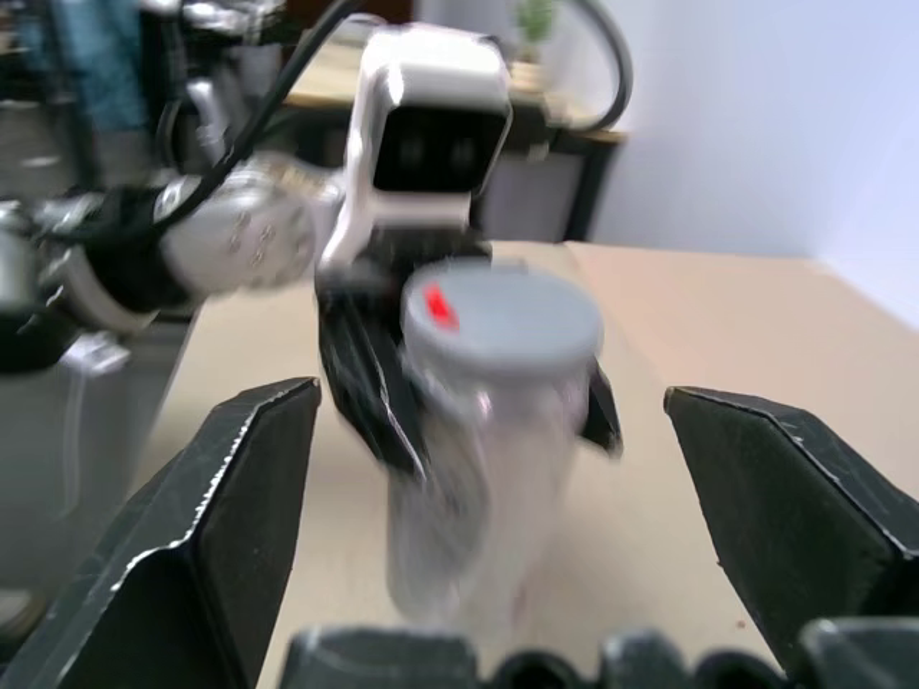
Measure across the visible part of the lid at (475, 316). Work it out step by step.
True size ≈ 5.1 cm
Endpoints: (404, 312), (602, 325)
Size in pixels = √((602 - 404)² + (325 - 312)²) = 198 px
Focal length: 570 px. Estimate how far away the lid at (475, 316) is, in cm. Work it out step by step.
Depth = focal length × true size / size in pixels = 570 × 5.1 / 198 = 14.7 cm
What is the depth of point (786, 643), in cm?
7.1
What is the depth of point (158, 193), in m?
0.273
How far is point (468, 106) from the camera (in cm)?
17.2
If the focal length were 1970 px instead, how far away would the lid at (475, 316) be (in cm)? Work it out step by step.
Depth = focal length × true size / size in pixels = 1970 × 5.1 / 198 = 50.7 cm
